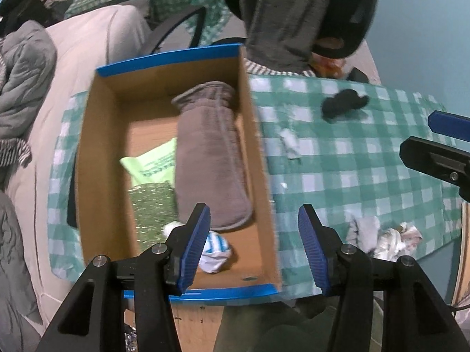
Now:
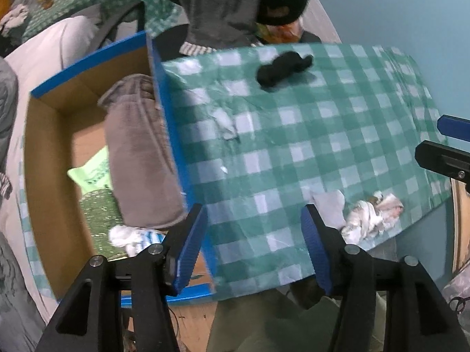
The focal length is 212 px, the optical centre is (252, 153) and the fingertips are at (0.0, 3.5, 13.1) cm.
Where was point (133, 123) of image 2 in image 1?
[211, 128]
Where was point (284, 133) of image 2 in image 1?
[337, 161]
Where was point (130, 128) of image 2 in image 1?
[208, 132]
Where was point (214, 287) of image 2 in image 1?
[280, 288]
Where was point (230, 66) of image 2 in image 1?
[297, 92]
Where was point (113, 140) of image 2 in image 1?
[186, 139]
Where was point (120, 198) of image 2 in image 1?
[182, 195]
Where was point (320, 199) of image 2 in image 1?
[361, 222]
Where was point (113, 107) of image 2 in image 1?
[190, 107]
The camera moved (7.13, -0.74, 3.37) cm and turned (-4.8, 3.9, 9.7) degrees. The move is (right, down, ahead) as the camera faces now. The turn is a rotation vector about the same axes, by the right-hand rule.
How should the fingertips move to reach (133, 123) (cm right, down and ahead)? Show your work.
Same point in image 1: (211, 128)
Lens distortion: too large to triangulate
Depth by eye: about 23.9 cm
Right of the camera: about -15.3 cm
Down from the camera: about -3.8 cm
Offset = (right, down, depth) - fingertips = (-15.3, -3.8, 23.9) - (0.0, 3.5, 13.1) = (-15.3, -7.3, 10.8) cm
Is that point where the fingertips would close? no
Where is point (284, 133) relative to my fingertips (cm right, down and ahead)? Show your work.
Same point in image 1: (337, 161)
Lens distortion: too large to triangulate
Depth by eye: about 31.5 cm
Right of the camera = (x - centre x) * depth / focal length = (284 - 252) * 31.5 / 212 = 4.8 cm
Down from the camera = (y - centre y) * depth / focal length = (133 - 153) * 31.5 / 212 = -3.0 cm
Offset = (right, down, depth) - fingertips = (4.8, -3.0, 31.5) - (0.0, 3.5, 13.1) = (4.8, -6.5, 18.4) cm
Is that point where the fingertips would close? no
